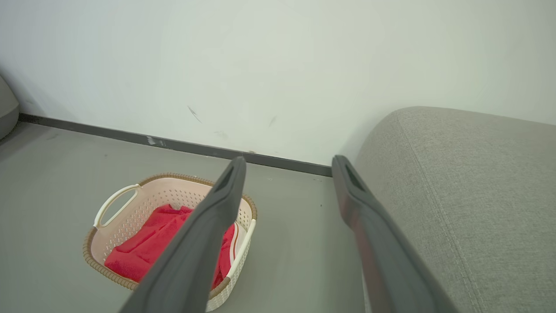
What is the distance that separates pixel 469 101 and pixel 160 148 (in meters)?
0.954

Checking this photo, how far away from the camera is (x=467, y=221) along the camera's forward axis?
244mm

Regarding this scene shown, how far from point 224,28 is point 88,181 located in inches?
25.20

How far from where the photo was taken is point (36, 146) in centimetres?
78.3

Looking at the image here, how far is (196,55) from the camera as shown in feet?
1.855

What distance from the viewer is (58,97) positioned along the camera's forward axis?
765mm

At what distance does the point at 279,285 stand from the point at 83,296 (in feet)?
1.402

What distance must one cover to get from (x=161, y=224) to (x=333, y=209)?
1.548ft

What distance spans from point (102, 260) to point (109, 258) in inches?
1.19

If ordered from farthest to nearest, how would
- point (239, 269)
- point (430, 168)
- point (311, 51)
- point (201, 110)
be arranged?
point (201, 110) → point (311, 51) → point (239, 269) → point (430, 168)

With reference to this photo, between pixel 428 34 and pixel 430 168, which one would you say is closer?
pixel 430 168

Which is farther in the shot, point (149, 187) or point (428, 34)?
point (149, 187)

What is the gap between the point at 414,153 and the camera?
0.352 metres

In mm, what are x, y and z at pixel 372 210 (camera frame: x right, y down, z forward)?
(33, 19, 76)

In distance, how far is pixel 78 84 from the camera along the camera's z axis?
0.708 meters

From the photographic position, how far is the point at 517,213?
233 millimetres

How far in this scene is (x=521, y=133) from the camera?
352mm

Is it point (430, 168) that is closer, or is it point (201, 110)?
point (430, 168)

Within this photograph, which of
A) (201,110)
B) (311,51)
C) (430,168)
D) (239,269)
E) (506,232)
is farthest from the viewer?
(201,110)

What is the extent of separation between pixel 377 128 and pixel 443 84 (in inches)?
7.07

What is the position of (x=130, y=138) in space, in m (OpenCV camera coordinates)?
(-0.565, -0.071, 0.824)

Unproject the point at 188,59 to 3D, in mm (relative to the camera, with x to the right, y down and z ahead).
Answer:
(-239, -261, 578)

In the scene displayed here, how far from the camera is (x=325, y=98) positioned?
0.574 meters
